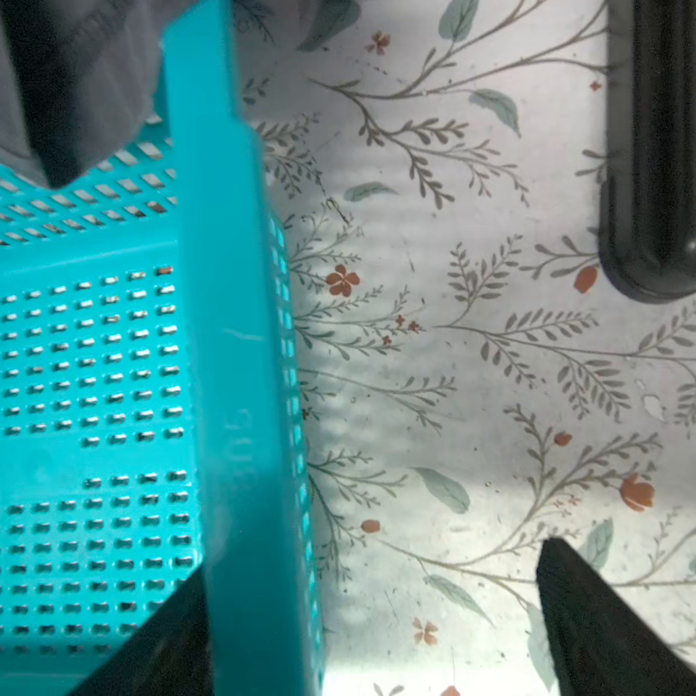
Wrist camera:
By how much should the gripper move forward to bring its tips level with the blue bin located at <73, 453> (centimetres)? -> Around 7.7 cm to go.
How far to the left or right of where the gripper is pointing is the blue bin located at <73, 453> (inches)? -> Roughly 6.0 in to the left.
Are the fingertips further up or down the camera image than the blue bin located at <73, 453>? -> The fingertips are further down in the camera image.
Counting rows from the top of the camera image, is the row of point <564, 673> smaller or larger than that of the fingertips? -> The row number is larger for point <564, 673>.
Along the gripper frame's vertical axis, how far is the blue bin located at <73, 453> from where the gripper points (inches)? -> The gripper should go 1.5 in down.
